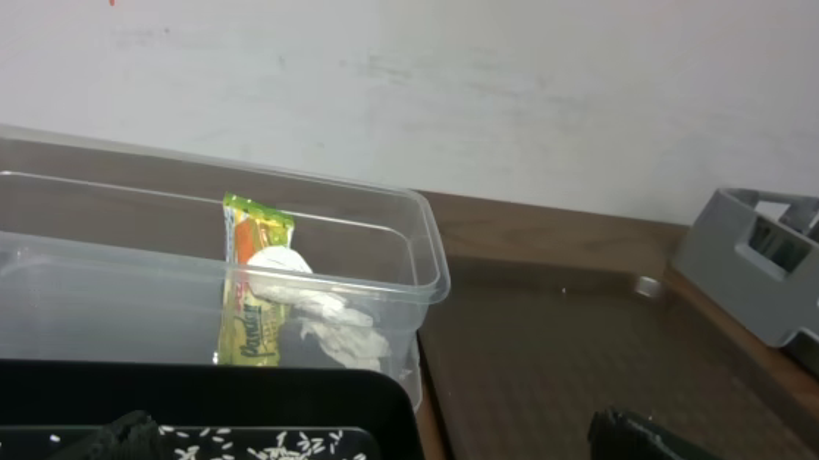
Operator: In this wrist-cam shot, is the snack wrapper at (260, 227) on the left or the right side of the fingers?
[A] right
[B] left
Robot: B
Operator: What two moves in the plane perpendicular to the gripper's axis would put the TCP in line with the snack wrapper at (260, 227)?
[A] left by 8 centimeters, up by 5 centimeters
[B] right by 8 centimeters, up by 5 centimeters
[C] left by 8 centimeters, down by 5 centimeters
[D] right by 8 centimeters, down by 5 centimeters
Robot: C
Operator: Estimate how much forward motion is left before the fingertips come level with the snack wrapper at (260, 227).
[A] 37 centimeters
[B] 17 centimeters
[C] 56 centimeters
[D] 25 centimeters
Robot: D
